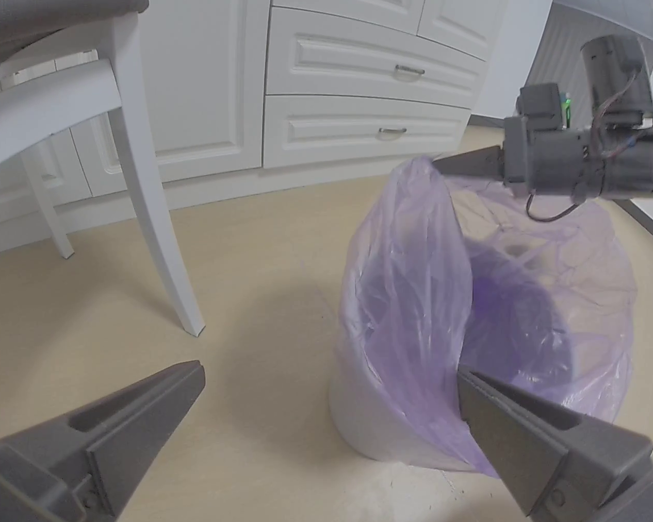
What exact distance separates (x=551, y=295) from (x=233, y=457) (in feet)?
1.361

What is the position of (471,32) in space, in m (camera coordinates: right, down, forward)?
(0.453, -0.691, 0.583)

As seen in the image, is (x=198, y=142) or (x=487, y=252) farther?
(x=198, y=142)

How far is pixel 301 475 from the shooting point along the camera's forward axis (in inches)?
11.45

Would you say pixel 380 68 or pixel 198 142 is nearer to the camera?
pixel 198 142

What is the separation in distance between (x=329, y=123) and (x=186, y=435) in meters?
0.693

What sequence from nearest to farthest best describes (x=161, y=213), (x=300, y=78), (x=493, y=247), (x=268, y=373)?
(x=161, y=213), (x=493, y=247), (x=268, y=373), (x=300, y=78)

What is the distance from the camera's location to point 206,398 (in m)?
0.340

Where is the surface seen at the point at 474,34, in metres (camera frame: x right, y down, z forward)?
(0.469, -0.693, 0.593)

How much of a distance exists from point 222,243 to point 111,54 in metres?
0.445

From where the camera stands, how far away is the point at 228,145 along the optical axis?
21.35 inches

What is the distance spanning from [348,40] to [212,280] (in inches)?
23.13

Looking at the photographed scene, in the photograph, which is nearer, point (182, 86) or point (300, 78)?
point (182, 86)

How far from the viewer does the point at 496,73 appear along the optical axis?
1.534 metres

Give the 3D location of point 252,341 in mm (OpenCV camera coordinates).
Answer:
(-117, 130, 412)

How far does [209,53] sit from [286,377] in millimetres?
576

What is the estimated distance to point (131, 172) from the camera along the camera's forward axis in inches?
7.67

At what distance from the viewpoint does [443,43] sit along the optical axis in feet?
1.897

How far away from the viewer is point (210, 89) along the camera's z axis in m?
0.433

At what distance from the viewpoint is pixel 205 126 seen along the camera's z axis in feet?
1.587

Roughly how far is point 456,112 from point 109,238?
3.660 feet

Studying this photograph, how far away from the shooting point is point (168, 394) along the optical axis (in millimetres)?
71

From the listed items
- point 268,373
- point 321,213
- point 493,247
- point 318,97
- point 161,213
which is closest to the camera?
point 161,213
